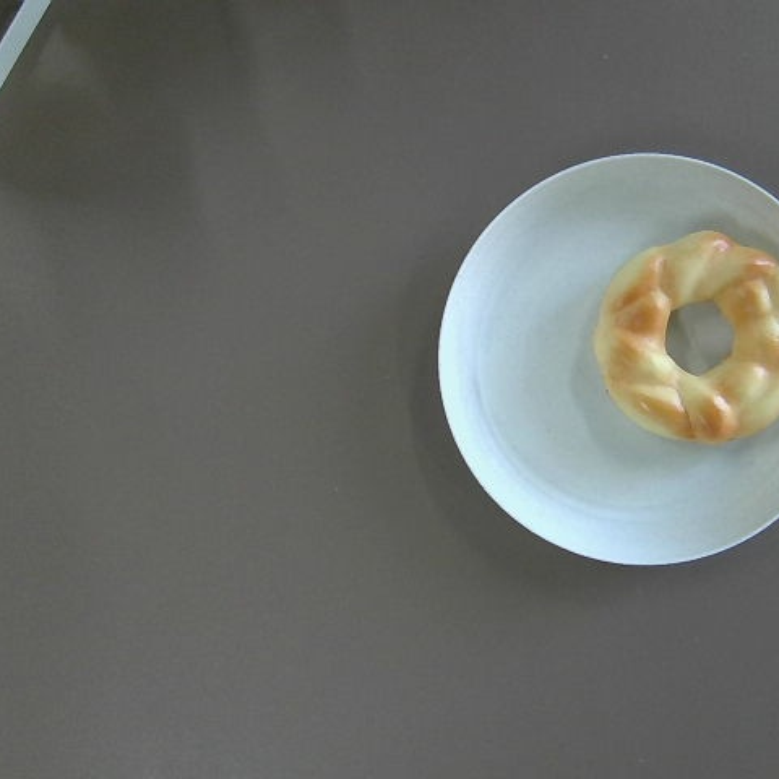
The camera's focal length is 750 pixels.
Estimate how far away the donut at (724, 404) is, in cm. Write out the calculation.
Actual size ≈ 10.0 cm
Edges: (662, 434), (741, 245)
Size in the image = √((741 - 662)² + (434 - 245)²) = 205 px
Depth = focal length × actual size / size in the image = 750 × 10.0 / 205 = 36.6 cm
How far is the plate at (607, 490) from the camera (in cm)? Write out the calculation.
Actual size ≈ 20.3 cm
Edges: (645, 154), (645, 563)
Size in the image = 563 - 154 = 409 px
Depth = focal length × actual size / size in the image = 750 × 20.3 / 409 = 37.2 cm
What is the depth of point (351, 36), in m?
0.40
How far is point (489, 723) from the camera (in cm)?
38.6
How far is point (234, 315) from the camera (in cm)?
39.7
